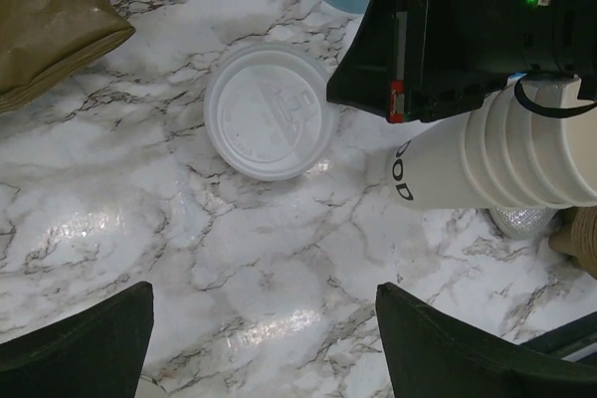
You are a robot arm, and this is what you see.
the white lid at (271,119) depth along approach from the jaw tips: 16.2 centimetres
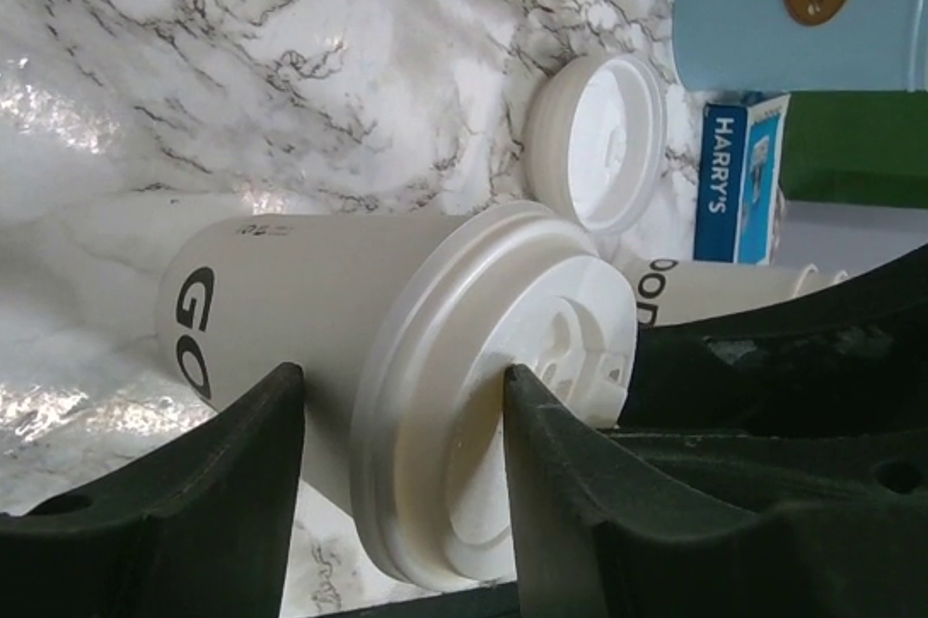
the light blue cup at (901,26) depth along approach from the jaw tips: 27.2 centimetres
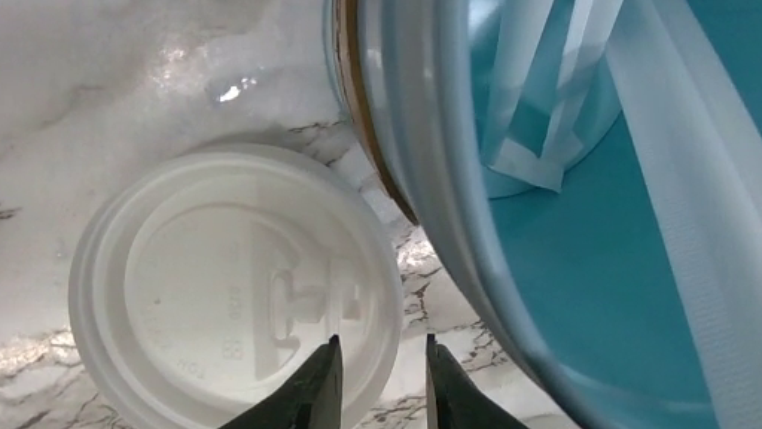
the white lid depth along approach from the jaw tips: 3.9 centimetres
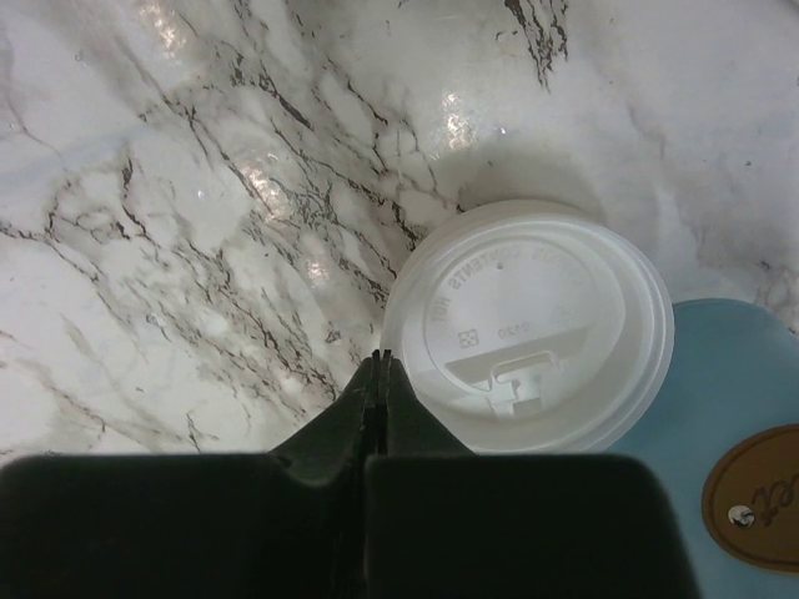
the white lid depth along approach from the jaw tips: 2.2 centimetres
